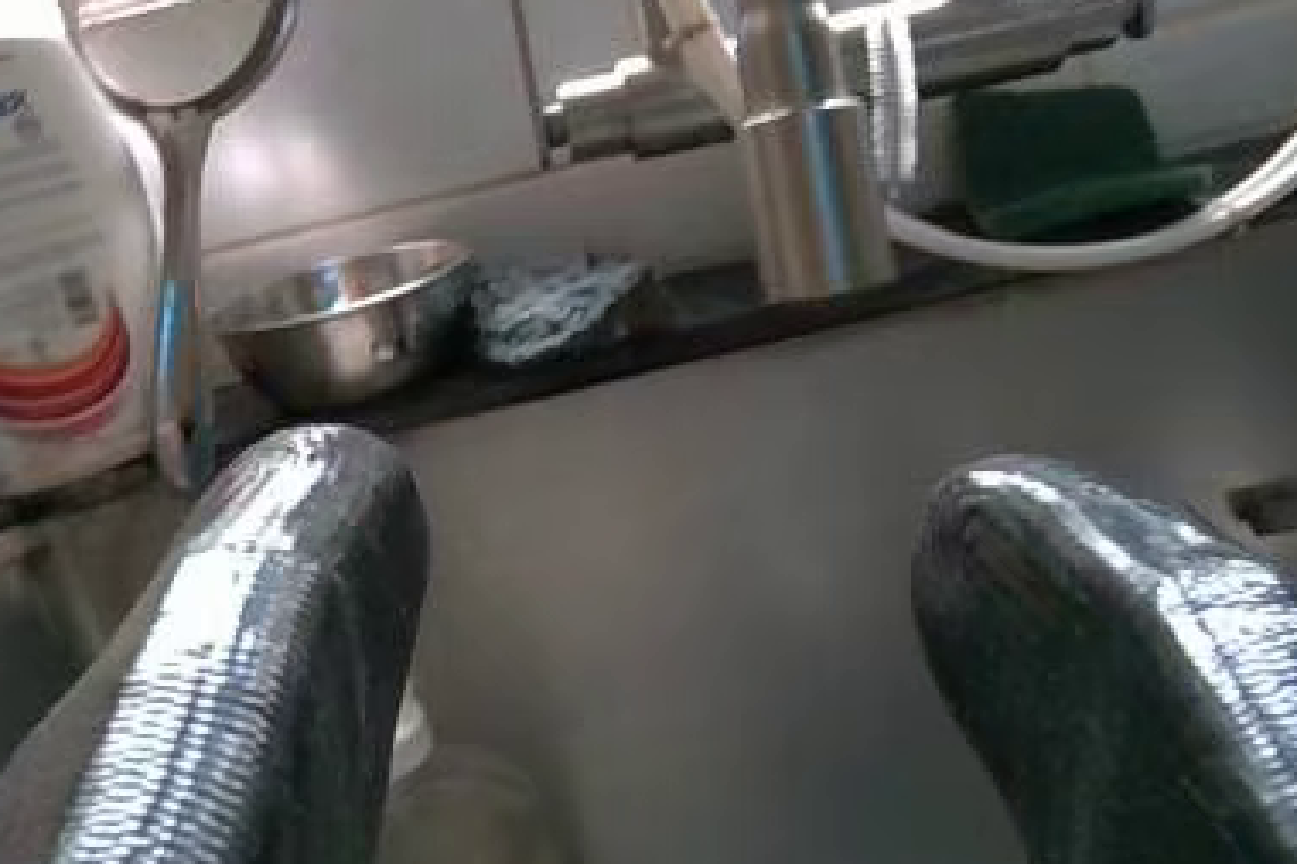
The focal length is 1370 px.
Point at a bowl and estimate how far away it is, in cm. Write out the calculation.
Pixel: (353, 329)
Edges: (240, 371), (472, 282)
Apparent size = √((472 − 240)² + (371 − 282)²) = 248 px
Actual size ≈ 7.6 cm
Distance = focal length × actual size ÷ apparent size = 1370 × 7.6 ÷ 248 = 42.0 cm
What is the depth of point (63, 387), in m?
0.403
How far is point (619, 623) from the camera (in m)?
0.446
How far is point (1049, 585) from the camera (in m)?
0.083
